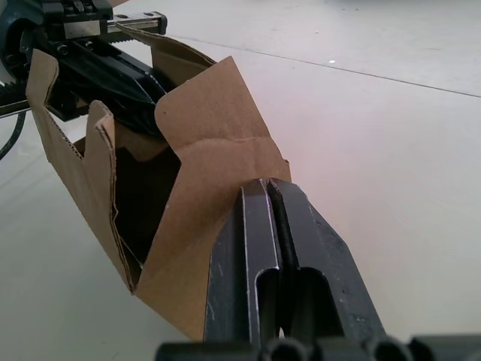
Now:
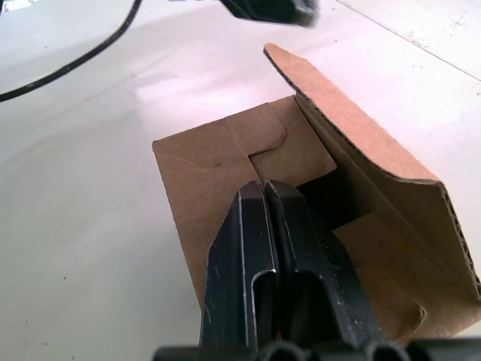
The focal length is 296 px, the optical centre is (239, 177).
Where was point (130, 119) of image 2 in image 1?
[32, 182]
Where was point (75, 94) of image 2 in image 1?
out of view
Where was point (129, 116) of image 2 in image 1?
[30, 180]
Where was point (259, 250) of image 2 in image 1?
on the gripper
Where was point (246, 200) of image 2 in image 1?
on the gripper
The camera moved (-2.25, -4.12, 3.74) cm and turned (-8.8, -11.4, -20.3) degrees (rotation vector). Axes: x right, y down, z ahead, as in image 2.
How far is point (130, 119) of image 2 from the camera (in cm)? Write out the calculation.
Match in image 1: (32, 182)
Lens distortion: small
Without the rotation = (32, 182) rotated by (8.8, 11.4, 20.3) degrees = (122, 82)
Disparity in y = 82 - 119 = -37 px
Pixels from centre = 82 - 177 = -95 px
Depth = (focal length * move down - pixels from centre * move ahead) / disparity = (296 * (-4.12) - (-95) * 3.74) / (-37) = (-1219.52 - (-355.3)) / (-37) = -864.22 / (-37) = 23.4 cm
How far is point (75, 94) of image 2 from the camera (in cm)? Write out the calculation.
Match in image 1: out of view, so can't triangulate
Depth: about 25.5 cm
